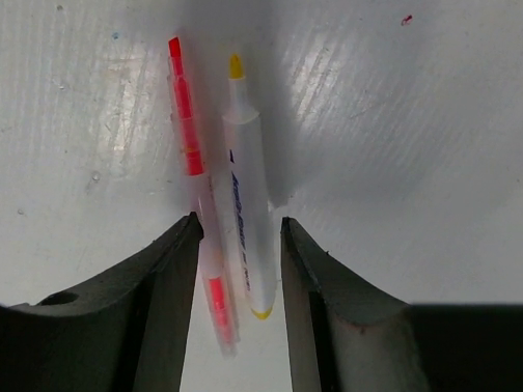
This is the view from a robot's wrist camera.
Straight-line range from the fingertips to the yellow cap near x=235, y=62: 2.3 in.
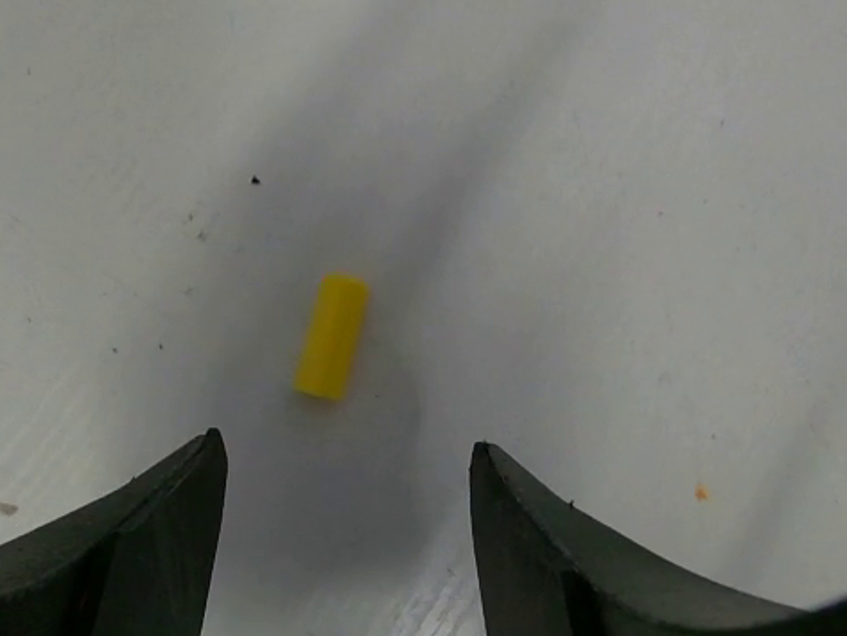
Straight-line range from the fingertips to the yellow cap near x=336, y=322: 1.6 in.
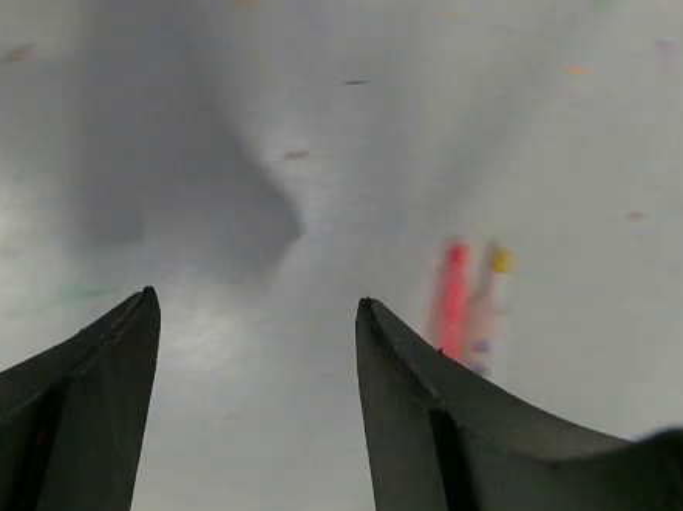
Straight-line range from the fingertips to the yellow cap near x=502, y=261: 3.8 in.
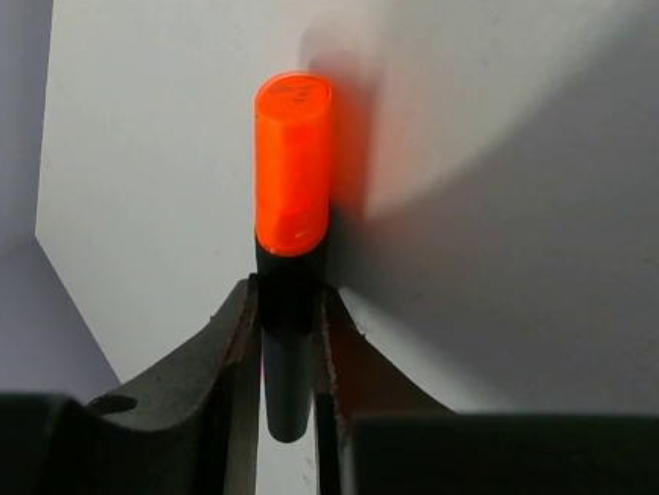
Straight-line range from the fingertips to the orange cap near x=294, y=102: 2.1 in.
